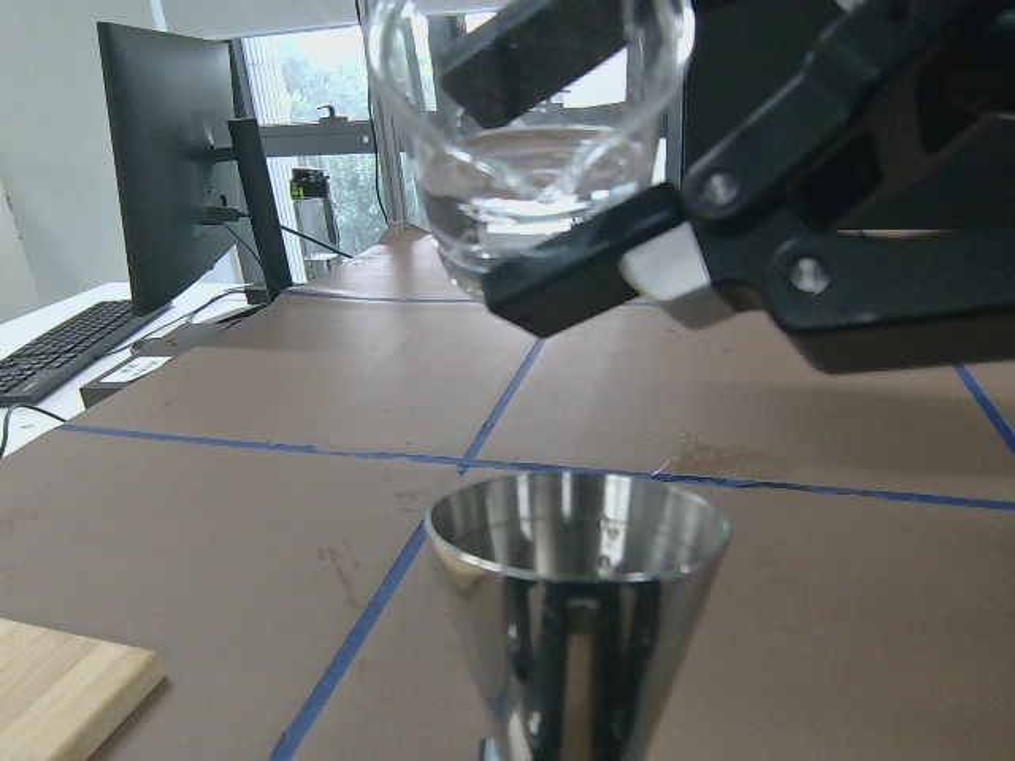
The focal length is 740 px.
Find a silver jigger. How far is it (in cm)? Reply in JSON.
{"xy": [579, 634], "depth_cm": 14.4}
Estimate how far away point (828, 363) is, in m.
0.108
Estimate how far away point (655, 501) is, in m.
0.212
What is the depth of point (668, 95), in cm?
11.5
